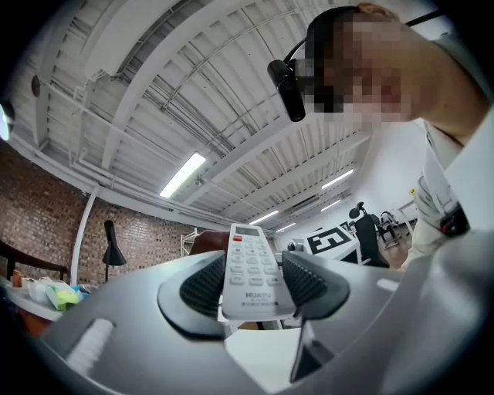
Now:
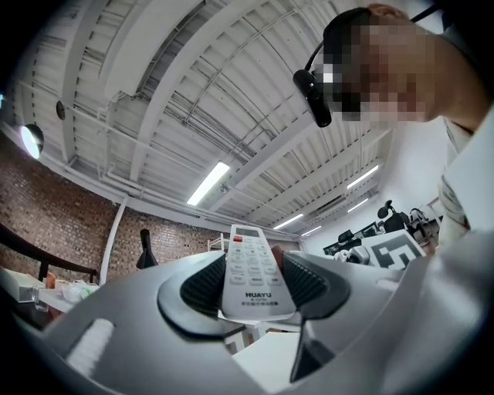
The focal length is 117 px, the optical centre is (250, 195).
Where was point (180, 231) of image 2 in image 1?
[152, 224]
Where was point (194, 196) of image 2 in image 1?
[167, 187]
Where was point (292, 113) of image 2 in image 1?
[274, 110]
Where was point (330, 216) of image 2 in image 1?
[304, 214]
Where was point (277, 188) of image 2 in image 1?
[254, 184]
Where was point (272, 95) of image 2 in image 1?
[256, 90]
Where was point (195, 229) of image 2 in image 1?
[168, 223]
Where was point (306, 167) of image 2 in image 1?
[283, 165]
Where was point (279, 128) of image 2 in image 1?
[260, 124]
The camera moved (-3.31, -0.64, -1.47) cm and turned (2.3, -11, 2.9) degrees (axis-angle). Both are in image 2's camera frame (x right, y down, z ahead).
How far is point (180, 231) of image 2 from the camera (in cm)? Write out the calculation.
Same point in image 1: (152, 224)
Lens distortion: too large to triangulate
Depth ≈ 248.2 cm
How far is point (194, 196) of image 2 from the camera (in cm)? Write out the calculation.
Same point in image 1: (167, 187)
Lens distortion: too large to triangulate
Depth ≈ 196.3 cm
